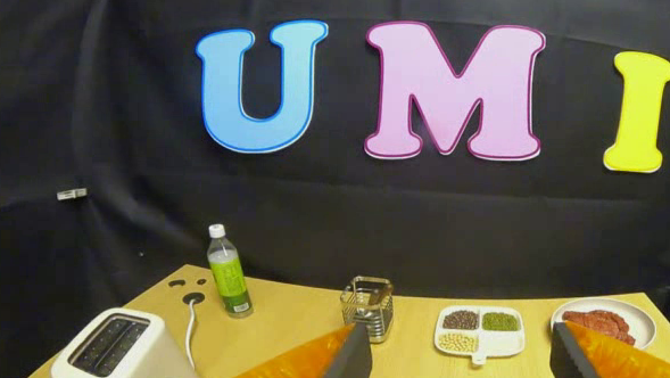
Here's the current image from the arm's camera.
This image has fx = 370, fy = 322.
<question>please estimate depth for the bottle located at (x=226, y=272)
I need it in inches.</question>
<answer>roughly 27.8 inches</answer>
<question>distance camera the round plate located at (x=642, y=323)
I need it in inches.</question>
<answer>roughly 18.5 inches</answer>
<question>Of the two, the divided dish located at (x=479, y=330) and the spot at (x=170, y=74), which one is farther back?</question>
<answer>the spot at (x=170, y=74)</answer>
<question>Which of the two, the spot at (x=515, y=105) or the spot at (x=335, y=208), is further from the camera?</question>
<answer>the spot at (x=335, y=208)</answer>
<question>Is the spot at (x=182, y=259) at less than 20 inches from the camera?</question>
<answer>no</answer>
<question>Who's closer to the camera, the spot at (x=170, y=204) or the spot at (x=350, y=70)?</question>
<answer>the spot at (x=350, y=70)</answer>
